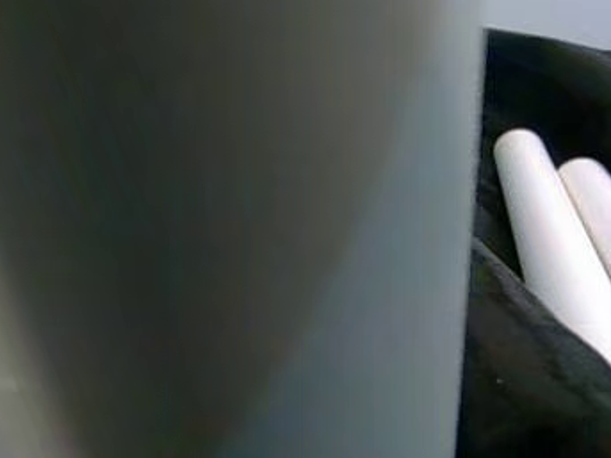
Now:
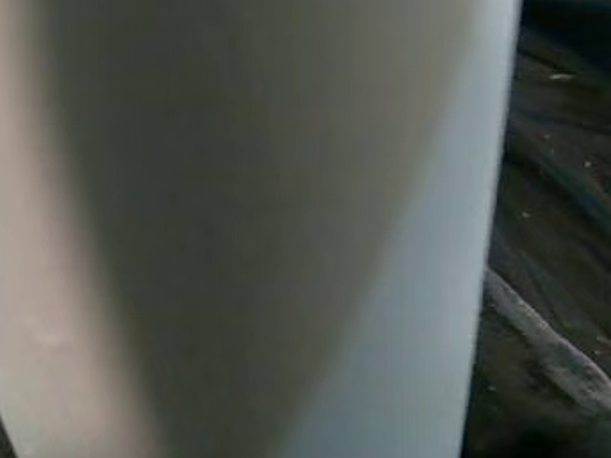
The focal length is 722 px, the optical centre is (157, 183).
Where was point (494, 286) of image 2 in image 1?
on the gripper
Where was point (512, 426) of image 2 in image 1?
on the gripper
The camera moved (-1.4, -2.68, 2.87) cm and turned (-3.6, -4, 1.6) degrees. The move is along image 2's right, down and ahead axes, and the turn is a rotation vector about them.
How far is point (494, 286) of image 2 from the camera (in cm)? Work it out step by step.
Same point in image 1: it moves with the camera, so can't triangulate
Estimated depth ≈ 7.1 cm
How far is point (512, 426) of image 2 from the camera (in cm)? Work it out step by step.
Same point in image 1: it moves with the camera, so can't triangulate
Estimated depth ≈ 5.9 cm
